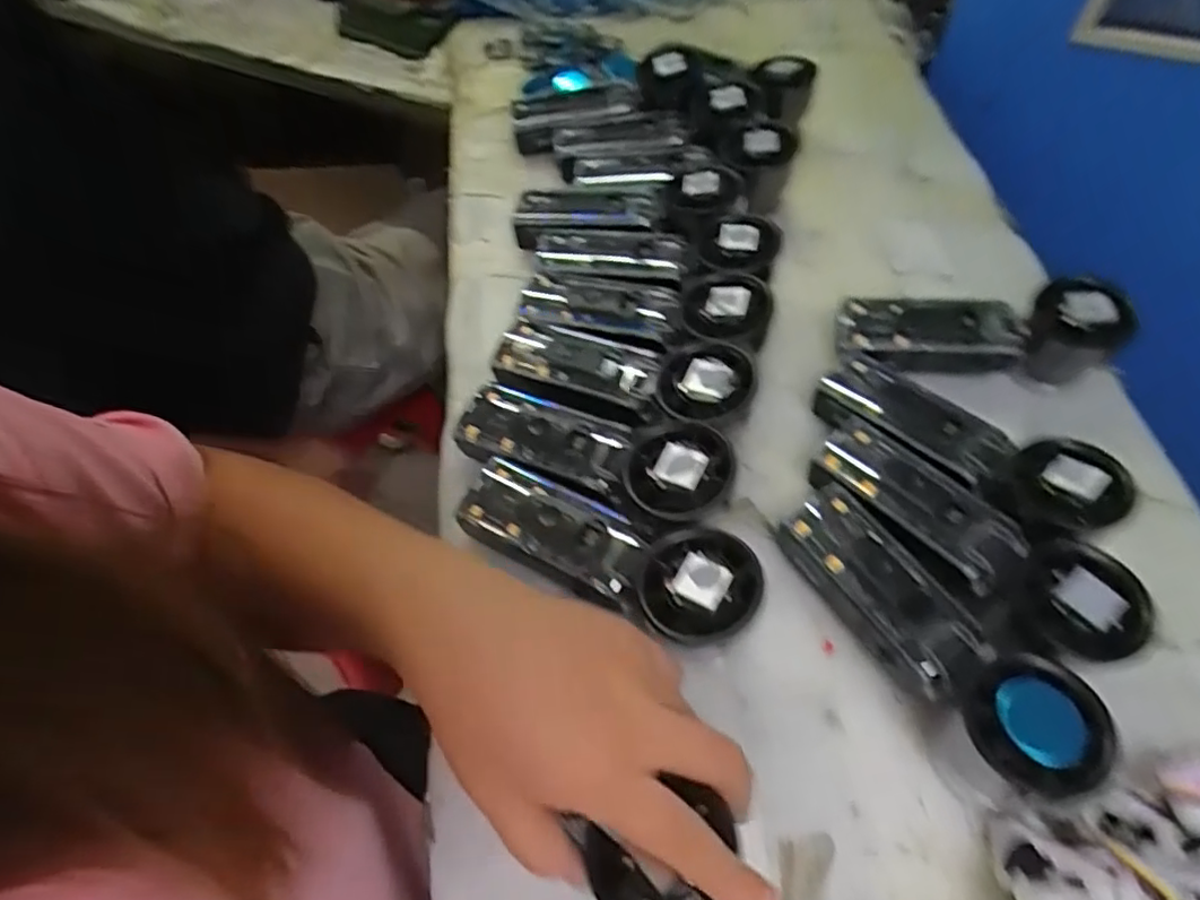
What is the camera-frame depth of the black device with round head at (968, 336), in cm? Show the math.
Edge pixels: (838, 353), (1137, 323)
Real size parallel to the image plane ~ 18.7 cm
Size in the image = sqrt((1137 - 838)**2 + (353 - 323)**2) = 301 px
Focal length ~ 680 px
Depth = focal length * real size / size in the image = 680 * 18.7 / 301 = 42.2 cm
